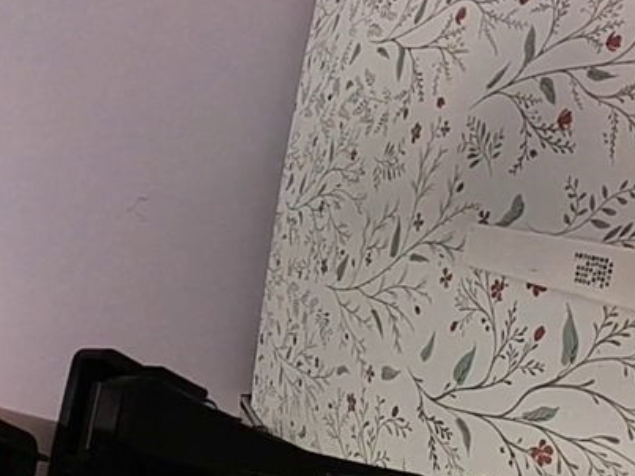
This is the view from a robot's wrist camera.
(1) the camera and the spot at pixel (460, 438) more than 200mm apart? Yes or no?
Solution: yes
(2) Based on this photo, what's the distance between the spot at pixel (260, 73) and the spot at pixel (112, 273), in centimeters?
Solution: Around 38.6cm, point to point.
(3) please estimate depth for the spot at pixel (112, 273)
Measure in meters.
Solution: Maybe 0.780m.
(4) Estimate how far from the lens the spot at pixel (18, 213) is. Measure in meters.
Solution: Close to 0.726m.
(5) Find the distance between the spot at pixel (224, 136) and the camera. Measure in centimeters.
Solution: 81.8cm.
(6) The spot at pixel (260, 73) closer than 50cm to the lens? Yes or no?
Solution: no
